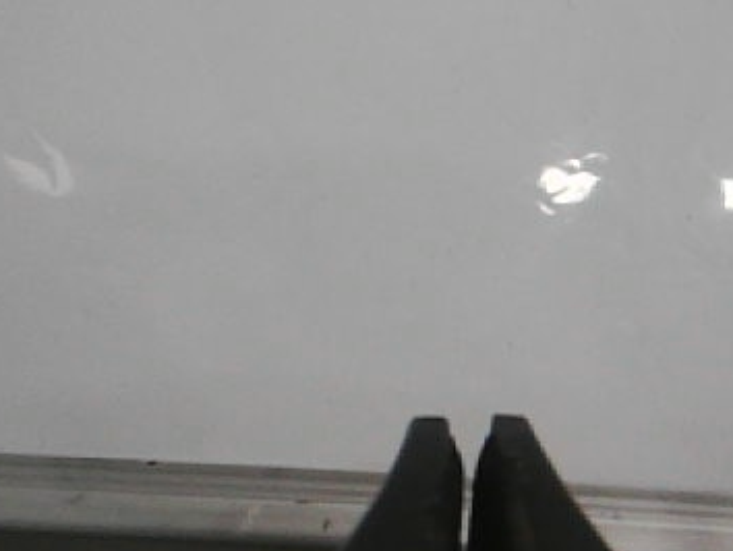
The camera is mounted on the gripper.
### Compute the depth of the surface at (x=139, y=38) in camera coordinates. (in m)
0.290 meters

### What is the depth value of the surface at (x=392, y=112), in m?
0.279 meters

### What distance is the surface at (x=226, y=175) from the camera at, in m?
0.288 meters

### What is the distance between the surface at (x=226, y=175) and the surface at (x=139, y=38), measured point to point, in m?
0.046 meters

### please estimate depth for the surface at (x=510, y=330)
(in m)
0.278 meters

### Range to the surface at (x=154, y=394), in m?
0.294 meters

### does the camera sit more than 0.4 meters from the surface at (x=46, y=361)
No

